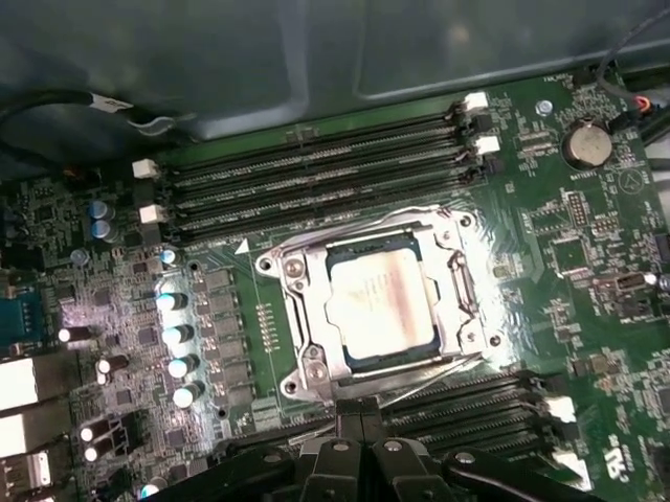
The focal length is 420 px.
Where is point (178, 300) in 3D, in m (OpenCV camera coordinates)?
(-0.068, 0.020, 0.182)

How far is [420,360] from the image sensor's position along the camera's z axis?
181mm

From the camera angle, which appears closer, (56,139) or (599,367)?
(56,139)

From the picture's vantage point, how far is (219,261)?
189 mm

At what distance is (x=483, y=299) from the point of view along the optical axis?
0.621 feet

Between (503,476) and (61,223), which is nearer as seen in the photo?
(503,476)

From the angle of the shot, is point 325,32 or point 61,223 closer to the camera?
point 325,32

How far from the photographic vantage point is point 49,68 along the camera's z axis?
12.9cm

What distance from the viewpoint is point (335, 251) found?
0.19 meters

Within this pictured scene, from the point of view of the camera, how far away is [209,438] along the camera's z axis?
7.10 inches

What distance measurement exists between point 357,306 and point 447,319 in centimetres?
4.0

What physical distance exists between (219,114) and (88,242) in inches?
3.28

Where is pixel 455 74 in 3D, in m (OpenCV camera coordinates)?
(0.056, -0.082, 0.187)

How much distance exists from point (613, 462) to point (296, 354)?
5.92 inches

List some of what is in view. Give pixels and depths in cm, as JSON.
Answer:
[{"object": "cpu cover", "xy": [461, 284], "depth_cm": 18.5}, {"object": "green motherboard", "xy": [586, 240], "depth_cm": 19.4}]

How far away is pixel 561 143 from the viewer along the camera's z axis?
0.653 ft

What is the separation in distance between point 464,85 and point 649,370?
158mm

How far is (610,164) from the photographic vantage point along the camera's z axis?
199 millimetres
